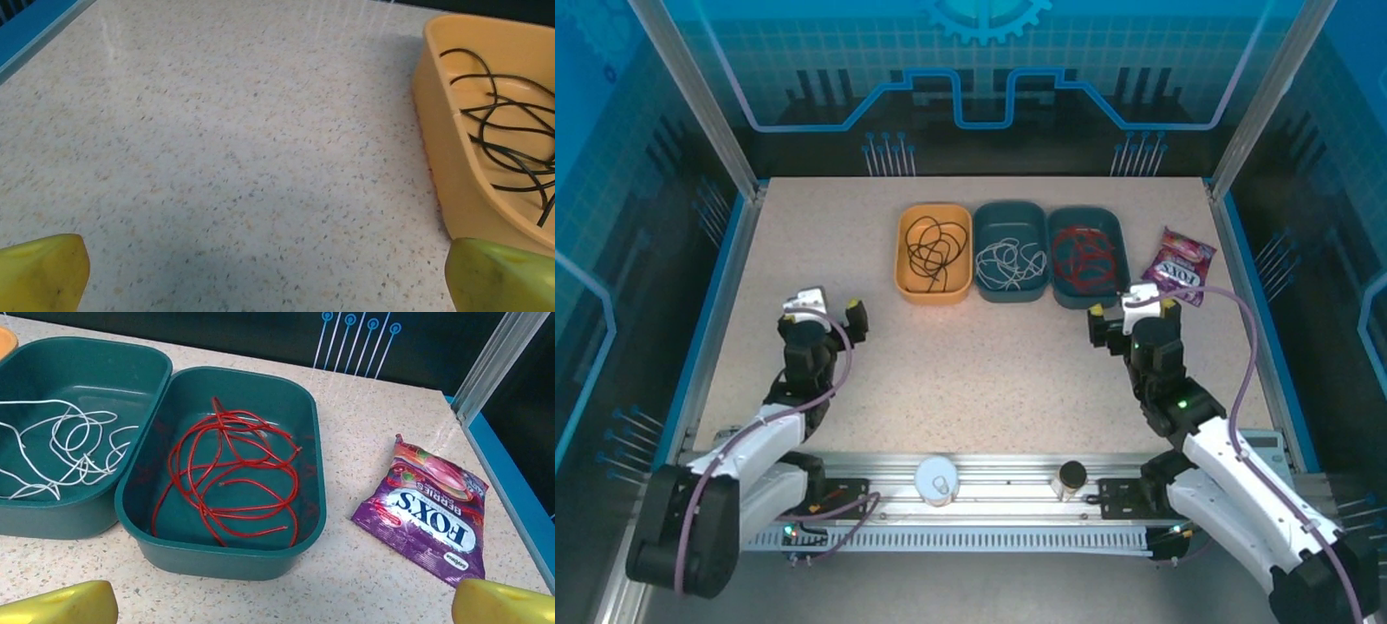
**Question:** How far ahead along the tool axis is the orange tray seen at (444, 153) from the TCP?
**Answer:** 14.7 centimetres.

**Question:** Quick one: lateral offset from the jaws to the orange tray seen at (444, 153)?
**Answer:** Right by 12.4 centimetres.

